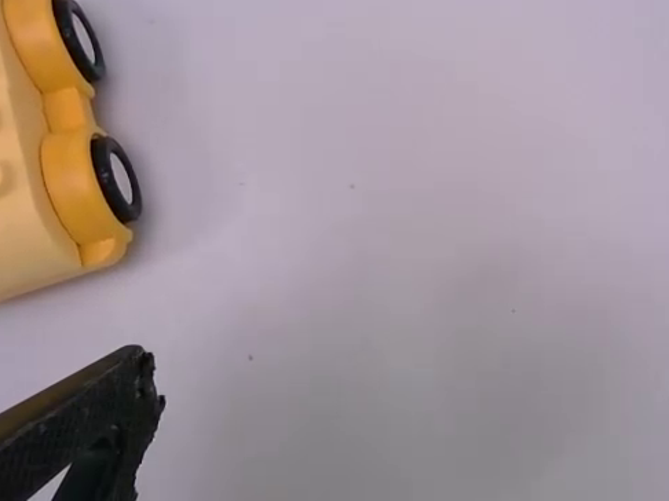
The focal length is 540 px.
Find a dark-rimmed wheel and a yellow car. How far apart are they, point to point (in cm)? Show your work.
Dark-rimmed wheel: at (119, 185), depth ≈ 14.9 cm
Yellow car: at (55, 187), depth ≈ 13.6 cm
Offset in the image plane ≈ 0.9 cm
Depth offset = 14.9 − 13.6 = 1.3 cm
Total distance = √(offset in the image plane² + depth offset²) = √(0.9² + 1.3²) = 1.6 cm
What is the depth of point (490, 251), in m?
0.186
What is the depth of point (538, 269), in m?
0.187
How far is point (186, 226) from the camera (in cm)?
17.2
